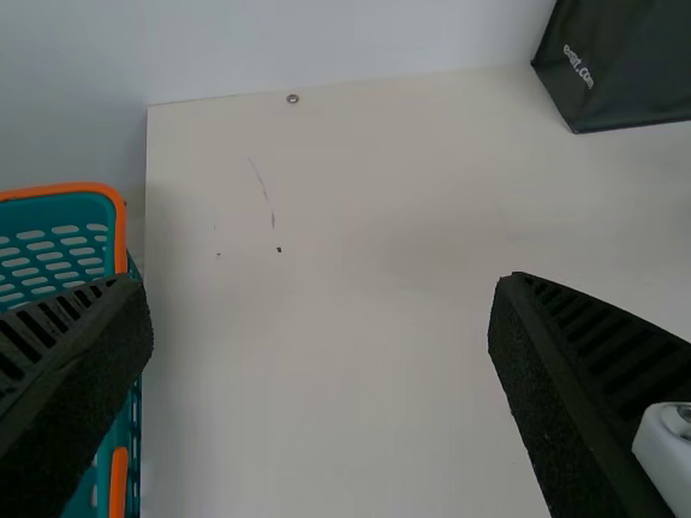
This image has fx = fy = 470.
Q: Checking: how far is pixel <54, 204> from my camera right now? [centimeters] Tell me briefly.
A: Approximately 43.8 centimetres.
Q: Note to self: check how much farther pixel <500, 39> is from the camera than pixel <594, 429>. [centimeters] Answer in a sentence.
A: Pixel <500, 39> is farther by 48.8 centimetres.
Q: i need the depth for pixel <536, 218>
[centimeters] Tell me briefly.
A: 47.6 centimetres.
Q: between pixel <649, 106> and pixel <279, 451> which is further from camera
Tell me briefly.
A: Looks like pixel <649, 106>.
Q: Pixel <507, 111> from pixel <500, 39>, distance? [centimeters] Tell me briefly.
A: Best guess: 9.3 centimetres.
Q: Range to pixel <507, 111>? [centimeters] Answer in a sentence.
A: I'd estimate 55.0 centimetres.
